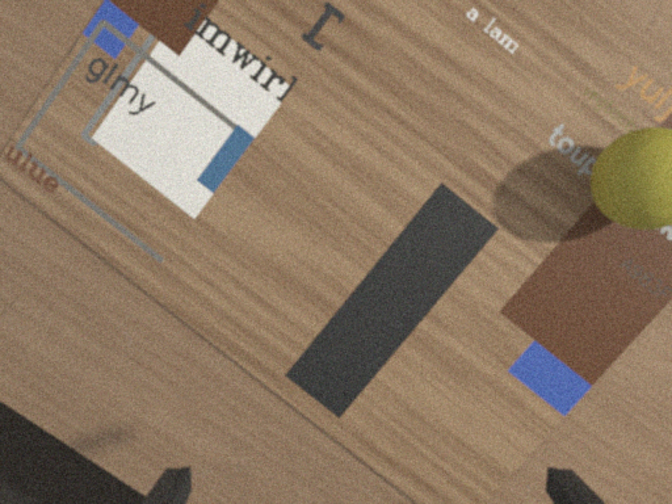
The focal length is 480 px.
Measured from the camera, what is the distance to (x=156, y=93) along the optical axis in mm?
233

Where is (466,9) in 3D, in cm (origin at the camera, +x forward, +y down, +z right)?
(22.2, -11.1, 6.0)

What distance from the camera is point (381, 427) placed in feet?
0.80

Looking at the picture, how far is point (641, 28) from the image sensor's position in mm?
222

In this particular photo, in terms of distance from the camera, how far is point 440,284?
236mm

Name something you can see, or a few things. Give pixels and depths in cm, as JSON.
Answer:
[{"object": "ball", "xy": [635, 179], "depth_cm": 19.0}]

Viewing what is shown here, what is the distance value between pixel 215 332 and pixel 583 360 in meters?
0.18

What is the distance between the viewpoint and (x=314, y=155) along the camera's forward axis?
9.16 inches

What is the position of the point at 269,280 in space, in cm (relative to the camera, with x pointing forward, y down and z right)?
(24.0, 1.4, -3.3)

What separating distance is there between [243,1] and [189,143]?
0.07 meters

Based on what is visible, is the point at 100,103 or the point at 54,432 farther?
the point at 54,432

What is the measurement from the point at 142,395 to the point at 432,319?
6.11 inches

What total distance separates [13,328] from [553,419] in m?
0.28

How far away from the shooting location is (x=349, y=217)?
0.23m

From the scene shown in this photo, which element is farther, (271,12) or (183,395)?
(183,395)

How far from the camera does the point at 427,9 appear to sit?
0.22m

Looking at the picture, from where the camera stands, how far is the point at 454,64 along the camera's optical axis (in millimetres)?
225

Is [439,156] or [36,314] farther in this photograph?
[36,314]
